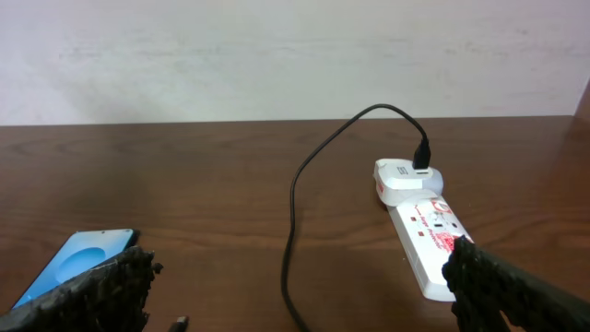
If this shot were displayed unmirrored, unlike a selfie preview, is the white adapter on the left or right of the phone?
right
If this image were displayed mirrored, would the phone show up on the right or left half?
right
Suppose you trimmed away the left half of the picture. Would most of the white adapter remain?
yes
